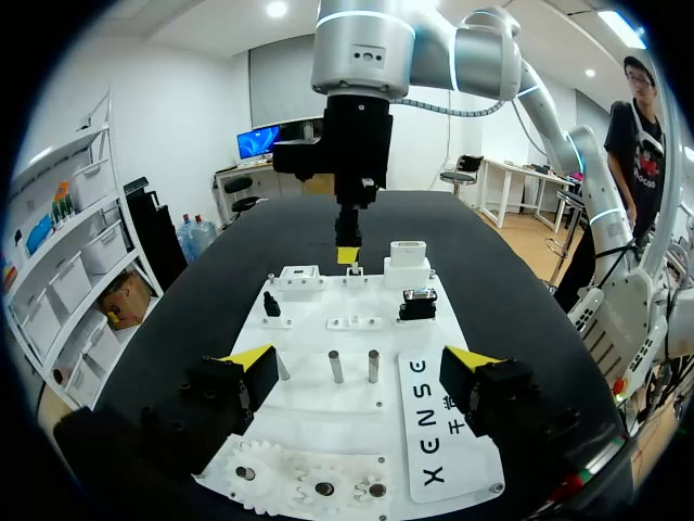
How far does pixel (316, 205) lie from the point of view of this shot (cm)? 65.6cm
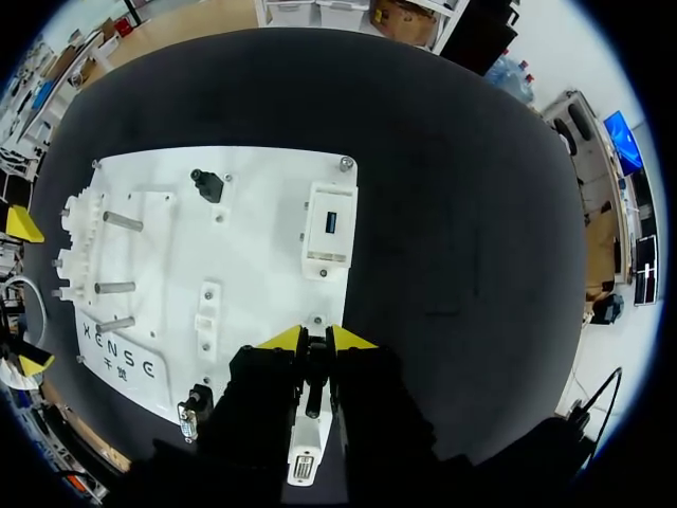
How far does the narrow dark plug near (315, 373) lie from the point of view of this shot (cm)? 8.2cm
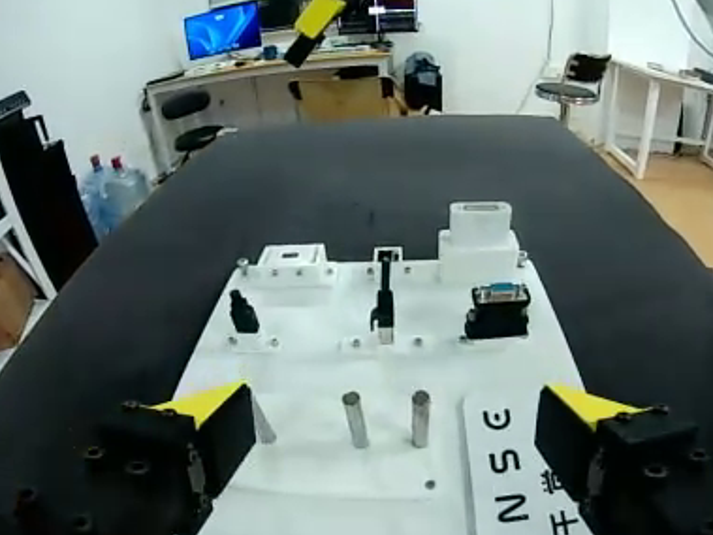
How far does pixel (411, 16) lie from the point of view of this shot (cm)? 241.3cm
